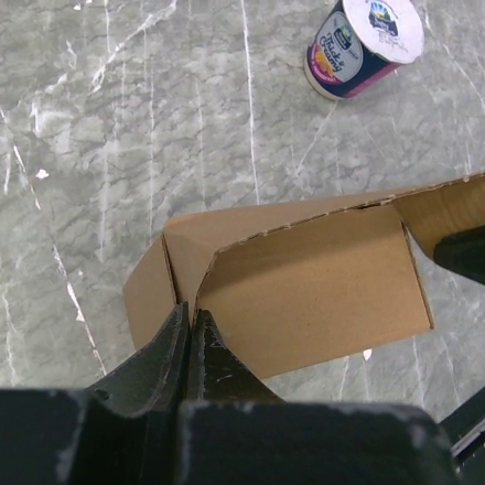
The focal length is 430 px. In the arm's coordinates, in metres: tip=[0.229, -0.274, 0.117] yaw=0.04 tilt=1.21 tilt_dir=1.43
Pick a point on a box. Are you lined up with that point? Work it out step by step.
Box: pixel (310, 281)
Where the gripper would land if lowered straight down: (123, 347)
Offset right in the picture: about 0.050 m
Offset up in the picture: about 0.018 m
Picture right, in the arm's axes = (cos(yaw), sin(yaw)) = (cos(0.04), sin(0.04)) = (0.999, 0.040)
Picture up, in the arm's axes = (-sin(yaw), cos(yaw)) = (-0.040, 0.999)
Move = offset right * picture right + offset up * picture up = 0.050 * (0.999, 0.040) + 0.018 * (-0.040, 0.999) = (0.049, 0.020) m
New position = tip + move = (0.229, -0.274) + (0.049, 0.020) = (0.278, -0.254) m
Distance to move = sqrt(0.049^2 + 0.020^2) = 0.053 m
Lined up (within 0.02 m)? 0.053 >= 0.02, so no
